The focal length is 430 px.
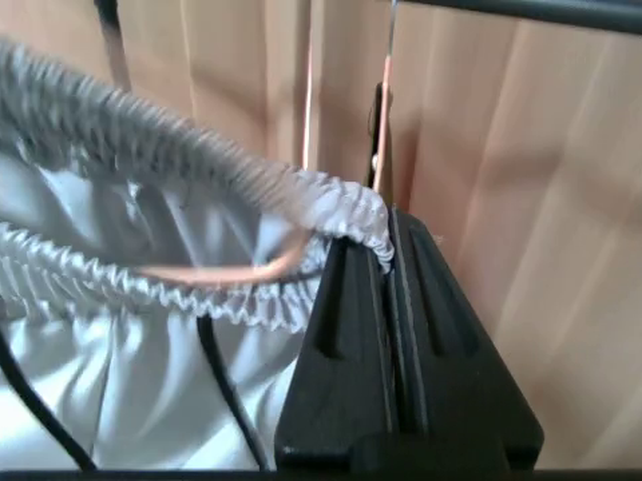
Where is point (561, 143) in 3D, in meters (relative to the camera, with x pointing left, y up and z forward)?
(-0.296, 0.120, 0.523)

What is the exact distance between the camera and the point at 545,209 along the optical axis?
1.916 feet

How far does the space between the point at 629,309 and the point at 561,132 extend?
305 mm

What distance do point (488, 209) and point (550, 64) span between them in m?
0.21

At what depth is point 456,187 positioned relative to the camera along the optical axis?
0.61 m

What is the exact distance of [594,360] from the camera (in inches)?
27.51

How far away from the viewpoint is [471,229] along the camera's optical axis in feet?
2.12

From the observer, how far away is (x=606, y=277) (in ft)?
1.99

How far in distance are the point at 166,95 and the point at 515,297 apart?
658 millimetres

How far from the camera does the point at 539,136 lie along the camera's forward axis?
52.8cm

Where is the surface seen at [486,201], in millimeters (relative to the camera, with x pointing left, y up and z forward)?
(-234, 56, 609)

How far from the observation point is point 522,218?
60.5 centimetres

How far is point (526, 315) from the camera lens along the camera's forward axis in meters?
0.71

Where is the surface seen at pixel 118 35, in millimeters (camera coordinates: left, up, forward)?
(318, 323, 706)

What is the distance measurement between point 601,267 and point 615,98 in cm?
24.9

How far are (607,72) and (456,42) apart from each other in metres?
0.17

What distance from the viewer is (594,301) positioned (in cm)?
63.9

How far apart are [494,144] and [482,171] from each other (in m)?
0.04
